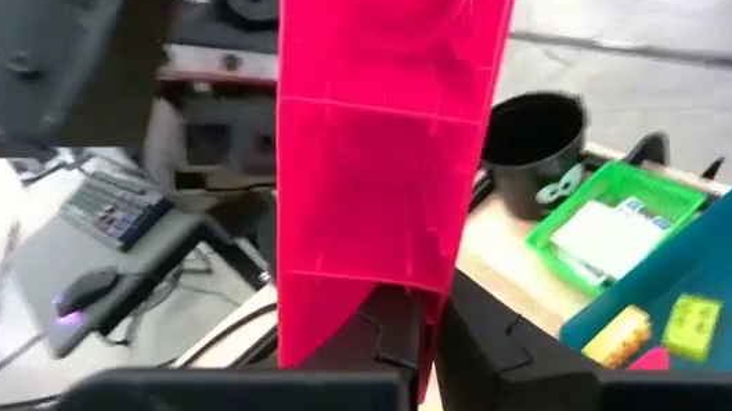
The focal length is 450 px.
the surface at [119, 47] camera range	9.2 cm
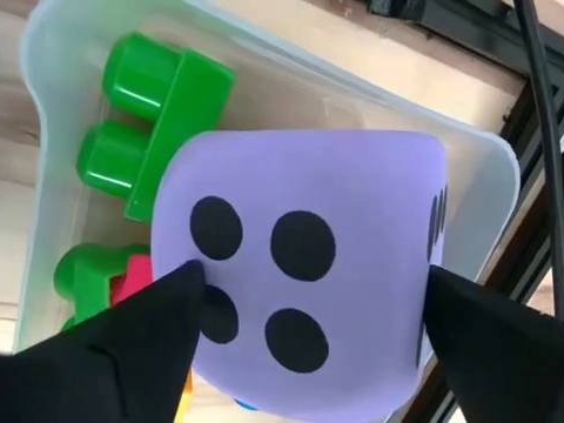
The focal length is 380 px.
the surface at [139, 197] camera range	13.2 cm
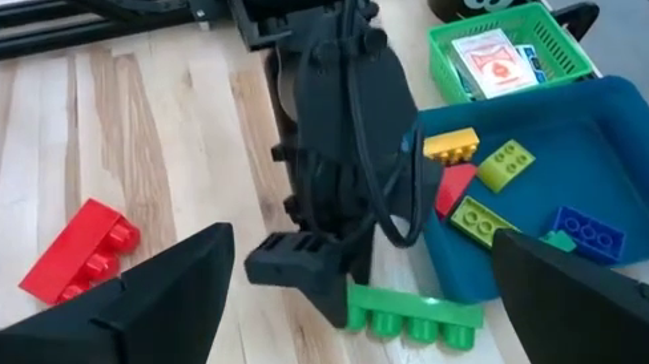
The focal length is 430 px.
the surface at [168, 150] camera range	47.5 cm
